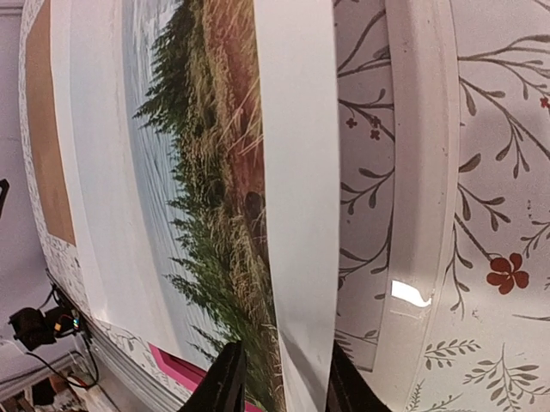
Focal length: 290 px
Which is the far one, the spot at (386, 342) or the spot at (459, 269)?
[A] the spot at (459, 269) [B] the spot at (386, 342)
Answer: B
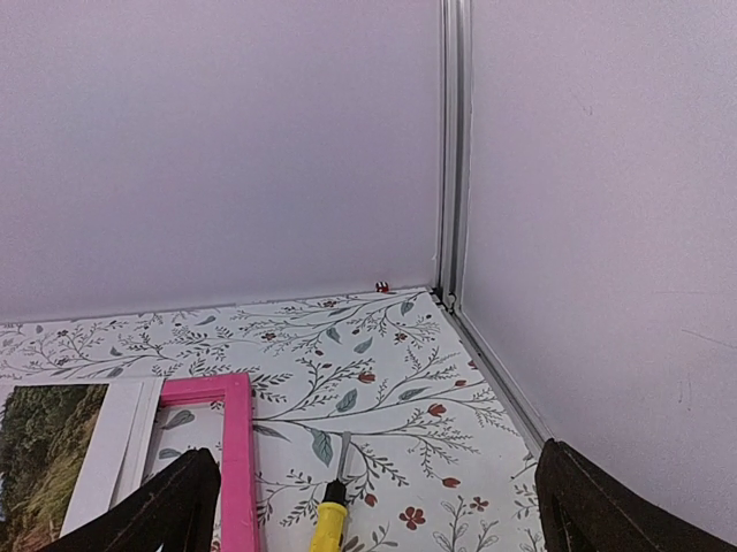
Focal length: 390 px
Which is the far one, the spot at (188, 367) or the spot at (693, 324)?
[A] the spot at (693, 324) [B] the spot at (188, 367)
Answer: B
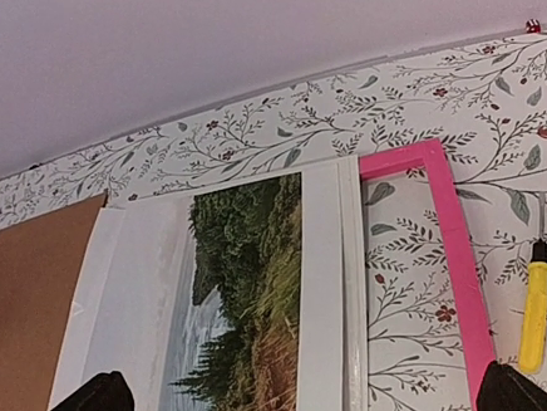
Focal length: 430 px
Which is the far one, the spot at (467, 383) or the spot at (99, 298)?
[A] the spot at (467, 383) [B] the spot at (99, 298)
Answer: B
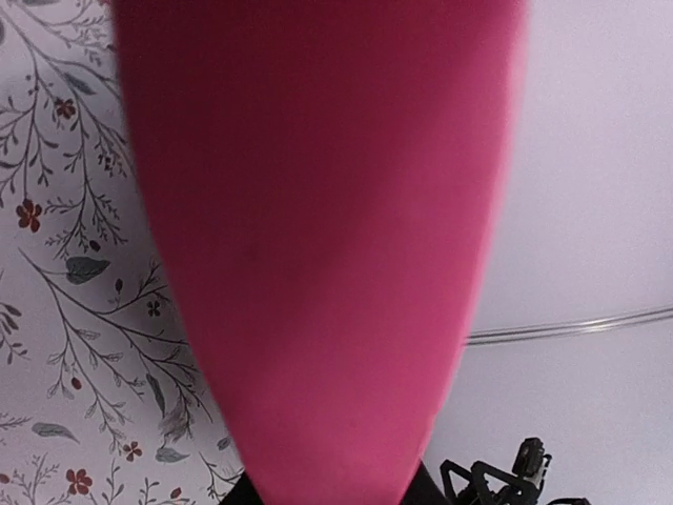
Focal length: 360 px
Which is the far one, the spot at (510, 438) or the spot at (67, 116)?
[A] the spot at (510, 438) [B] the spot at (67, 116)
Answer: A
